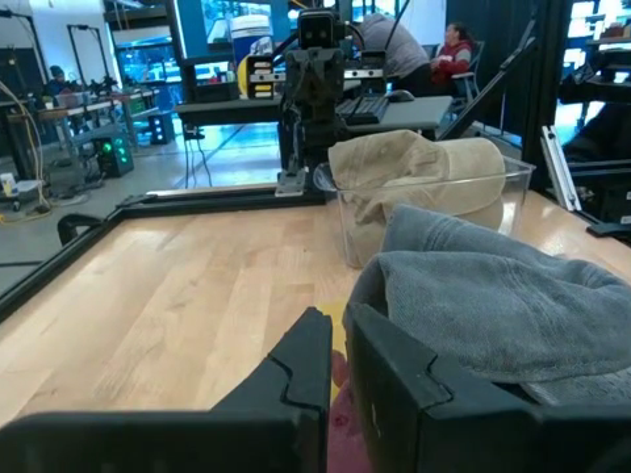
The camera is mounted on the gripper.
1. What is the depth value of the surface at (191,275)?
54 centimeters.
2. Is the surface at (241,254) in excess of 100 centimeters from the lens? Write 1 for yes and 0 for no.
0
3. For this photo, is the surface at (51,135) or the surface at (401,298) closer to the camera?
The surface at (401,298).
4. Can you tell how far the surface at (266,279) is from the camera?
52 centimeters.
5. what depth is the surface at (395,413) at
7 centimeters.
